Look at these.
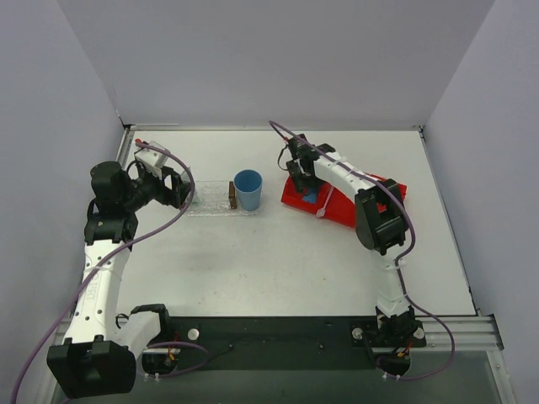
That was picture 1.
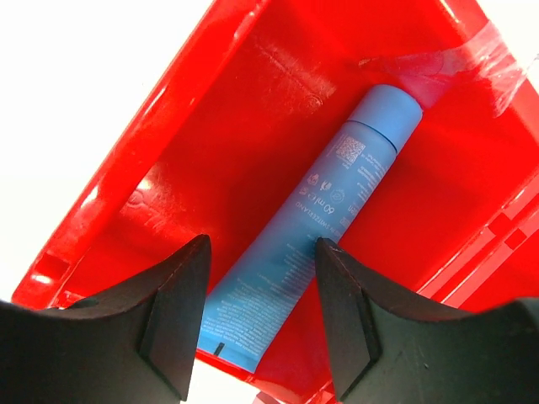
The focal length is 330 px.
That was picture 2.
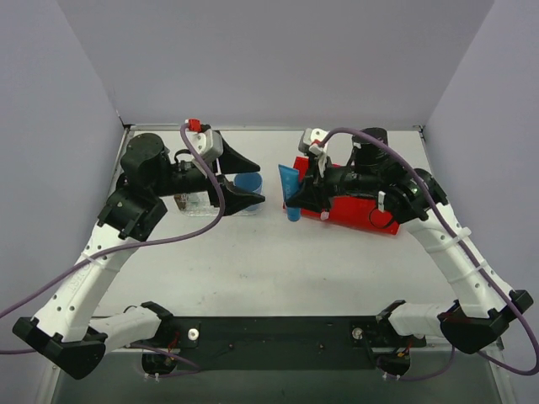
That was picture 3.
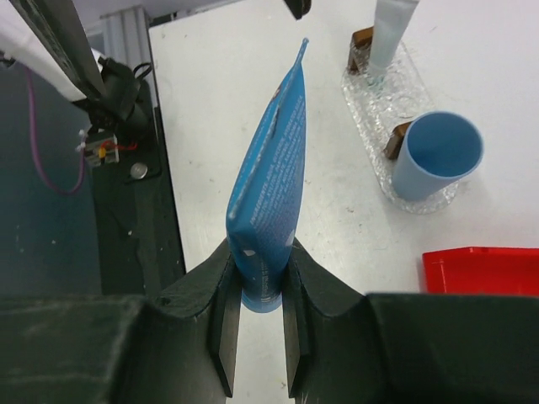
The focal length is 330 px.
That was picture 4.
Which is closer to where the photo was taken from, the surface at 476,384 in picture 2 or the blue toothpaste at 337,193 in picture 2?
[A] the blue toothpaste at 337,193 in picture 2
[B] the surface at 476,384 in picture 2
B
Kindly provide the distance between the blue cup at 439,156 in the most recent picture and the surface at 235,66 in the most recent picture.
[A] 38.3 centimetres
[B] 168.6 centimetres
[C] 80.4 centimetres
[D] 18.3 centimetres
A
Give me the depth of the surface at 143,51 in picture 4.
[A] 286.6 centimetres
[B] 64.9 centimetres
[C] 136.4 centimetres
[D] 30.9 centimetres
B
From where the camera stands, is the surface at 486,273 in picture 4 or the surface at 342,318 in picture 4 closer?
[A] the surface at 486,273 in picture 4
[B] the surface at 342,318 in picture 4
B
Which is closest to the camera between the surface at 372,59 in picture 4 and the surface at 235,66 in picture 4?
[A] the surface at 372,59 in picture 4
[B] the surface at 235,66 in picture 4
A
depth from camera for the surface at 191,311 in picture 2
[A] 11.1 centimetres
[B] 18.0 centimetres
A
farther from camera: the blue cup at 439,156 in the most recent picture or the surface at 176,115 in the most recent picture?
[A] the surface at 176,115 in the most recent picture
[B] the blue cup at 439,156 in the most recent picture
A
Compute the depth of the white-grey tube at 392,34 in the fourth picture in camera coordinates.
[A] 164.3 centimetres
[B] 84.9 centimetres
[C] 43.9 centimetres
C
